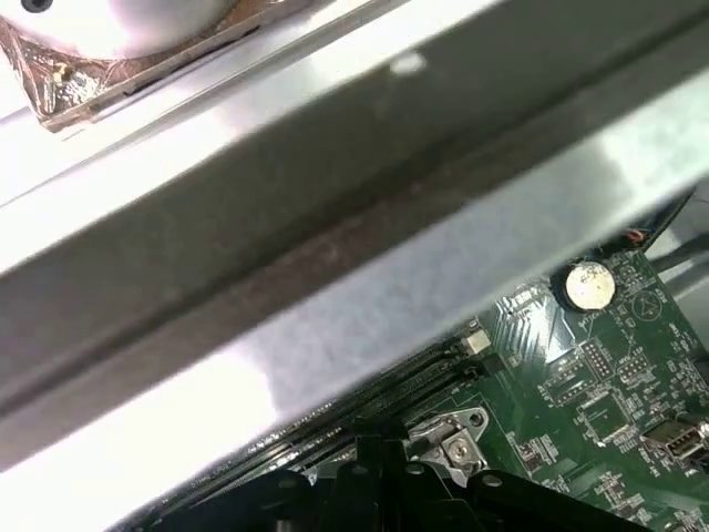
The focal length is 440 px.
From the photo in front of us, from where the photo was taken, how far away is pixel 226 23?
21.2 centimetres

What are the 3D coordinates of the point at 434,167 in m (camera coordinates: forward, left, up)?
(0.030, -0.006, 0.007)

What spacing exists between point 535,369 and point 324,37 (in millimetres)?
187

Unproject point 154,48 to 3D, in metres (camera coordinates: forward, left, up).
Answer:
(0.207, 0.095, 0.106)

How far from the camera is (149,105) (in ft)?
0.71

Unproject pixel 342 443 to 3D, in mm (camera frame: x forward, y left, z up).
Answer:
(174, 5, -68)

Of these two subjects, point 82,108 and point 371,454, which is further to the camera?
point 82,108

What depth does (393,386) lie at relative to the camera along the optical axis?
175 mm

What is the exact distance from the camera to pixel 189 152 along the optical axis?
21.6cm

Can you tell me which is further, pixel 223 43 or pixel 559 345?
pixel 223 43

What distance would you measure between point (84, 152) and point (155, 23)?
7.1 cm

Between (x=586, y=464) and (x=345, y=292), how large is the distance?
7.39 inches

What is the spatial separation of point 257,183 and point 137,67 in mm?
224

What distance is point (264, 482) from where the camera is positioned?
3.93 inches

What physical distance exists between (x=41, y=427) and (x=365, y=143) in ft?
0.09

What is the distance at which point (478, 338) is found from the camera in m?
0.16

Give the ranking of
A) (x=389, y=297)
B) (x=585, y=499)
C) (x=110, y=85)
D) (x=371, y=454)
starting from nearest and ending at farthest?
(x=389, y=297)
(x=371, y=454)
(x=585, y=499)
(x=110, y=85)

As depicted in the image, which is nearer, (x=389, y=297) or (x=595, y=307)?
(x=389, y=297)

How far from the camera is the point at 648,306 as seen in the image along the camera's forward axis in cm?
18.1

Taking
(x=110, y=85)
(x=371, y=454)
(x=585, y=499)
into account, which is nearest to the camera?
(x=371, y=454)

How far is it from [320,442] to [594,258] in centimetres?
13.4

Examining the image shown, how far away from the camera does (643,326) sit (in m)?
0.18

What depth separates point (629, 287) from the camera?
18.2cm
